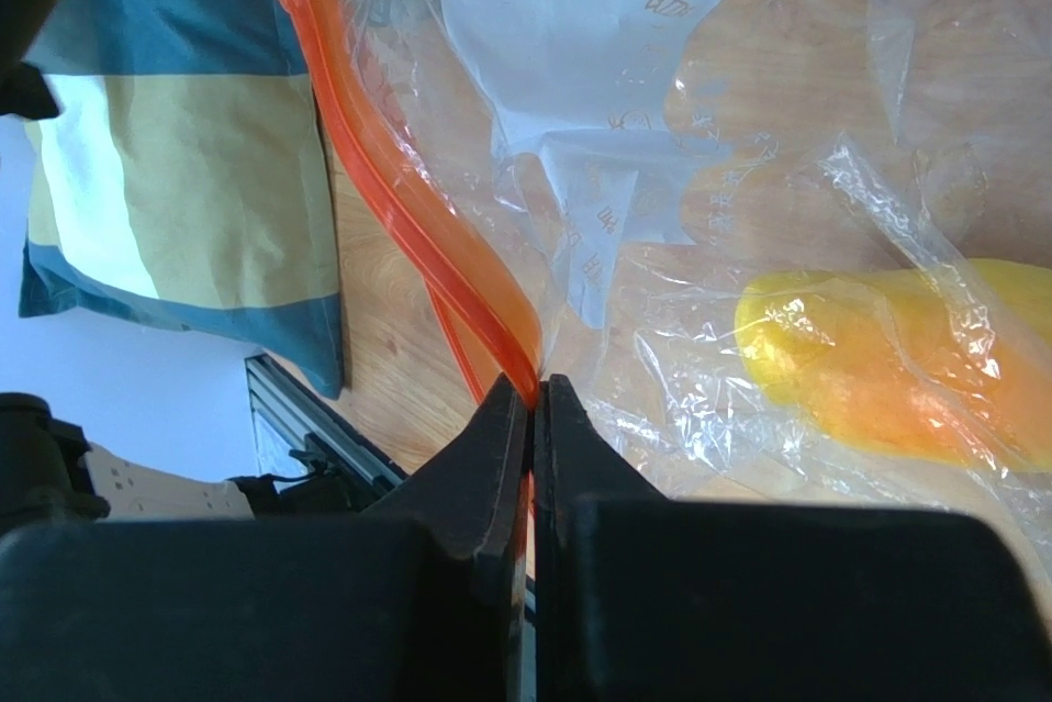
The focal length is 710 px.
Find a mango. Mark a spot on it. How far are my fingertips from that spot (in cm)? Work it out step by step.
Where the fingertips would meet: pixel (527, 385), depth ~ 14.9 cm
Mango: pixel (921, 379), depth ~ 23.0 cm
Forward = object depth - fingertip depth = 23.0 - 14.9 = 8.1 cm
Right of the fingertips ~ 12.8 cm
Down from the fingertips ~ 0.7 cm
Straight-line distance = sqrt(forward**2 + right**2 + down**2) = sqrt(8.1**2 + 12.8**2 + 0.7**2) = 15.2 cm
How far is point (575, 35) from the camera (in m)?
0.330
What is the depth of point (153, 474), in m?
0.507
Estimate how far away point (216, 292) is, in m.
0.609
